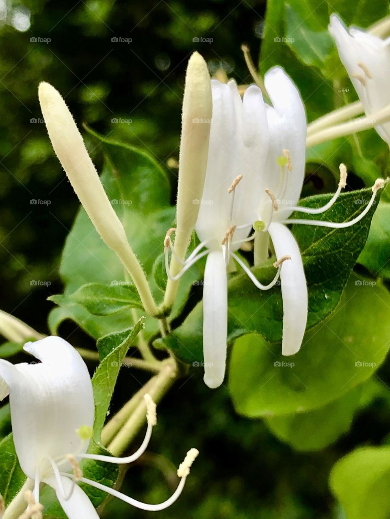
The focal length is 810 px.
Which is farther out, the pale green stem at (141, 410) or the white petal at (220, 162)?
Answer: the pale green stem
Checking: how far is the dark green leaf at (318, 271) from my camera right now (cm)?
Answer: approximately 12.3 cm
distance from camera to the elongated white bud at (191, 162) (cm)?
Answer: approximately 10.6 cm
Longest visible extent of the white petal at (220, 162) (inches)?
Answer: approximately 0.9 in
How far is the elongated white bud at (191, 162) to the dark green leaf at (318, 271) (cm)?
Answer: approximately 2.9 cm
